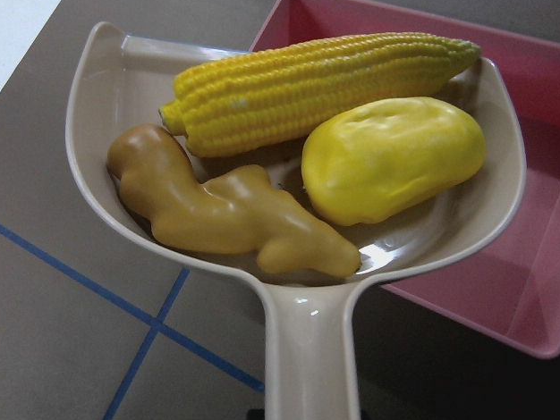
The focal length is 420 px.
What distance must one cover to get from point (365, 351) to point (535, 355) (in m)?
0.150

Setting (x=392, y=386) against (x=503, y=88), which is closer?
(x=503, y=88)

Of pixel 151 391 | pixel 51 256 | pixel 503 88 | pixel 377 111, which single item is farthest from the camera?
pixel 51 256

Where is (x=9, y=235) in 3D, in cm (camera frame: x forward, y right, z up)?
(52.5, -34.3, -3.2)

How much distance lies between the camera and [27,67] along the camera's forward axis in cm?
60.0

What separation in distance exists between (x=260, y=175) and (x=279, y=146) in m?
0.033

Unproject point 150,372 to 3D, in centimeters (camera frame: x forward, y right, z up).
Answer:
(43.5, -13.5, -17.0)

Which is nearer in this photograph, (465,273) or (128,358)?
(465,273)

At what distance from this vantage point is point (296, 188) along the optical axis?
218 millimetres

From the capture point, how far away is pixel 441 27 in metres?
0.368

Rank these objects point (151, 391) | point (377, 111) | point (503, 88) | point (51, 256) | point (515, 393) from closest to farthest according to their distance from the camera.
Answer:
point (377, 111), point (503, 88), point (515, 393), point (151, 391), point (51, 256)

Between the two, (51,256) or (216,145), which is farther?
(51,256)

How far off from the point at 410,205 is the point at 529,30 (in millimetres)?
370

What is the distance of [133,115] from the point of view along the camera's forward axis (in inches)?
9.03

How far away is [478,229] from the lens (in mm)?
193

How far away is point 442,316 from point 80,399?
38.3 centimetres

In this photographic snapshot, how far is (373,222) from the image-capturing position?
0.200 metres

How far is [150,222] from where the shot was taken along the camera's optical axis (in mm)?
193

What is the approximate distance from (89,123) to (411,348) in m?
0.328

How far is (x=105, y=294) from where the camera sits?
47.2 centimetres

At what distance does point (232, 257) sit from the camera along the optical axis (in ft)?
0.653

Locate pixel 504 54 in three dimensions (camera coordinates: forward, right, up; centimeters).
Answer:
(36.7, 19.8, 13.8)

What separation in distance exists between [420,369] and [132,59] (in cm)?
34.3
